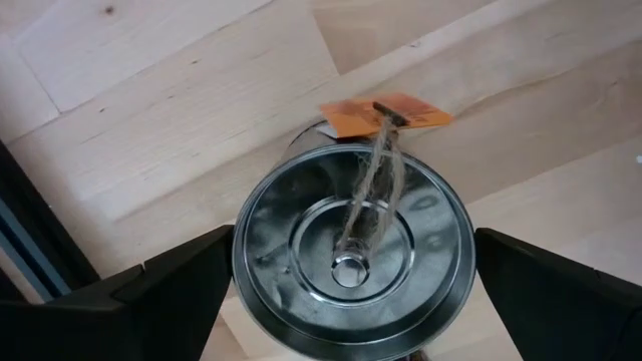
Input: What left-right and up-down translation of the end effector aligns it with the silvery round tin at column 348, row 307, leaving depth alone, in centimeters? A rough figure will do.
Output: Shift it 0 cm left and 2 cm down.
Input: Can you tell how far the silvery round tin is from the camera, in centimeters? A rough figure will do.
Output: The camera is 11 cm from the silvery round tin.
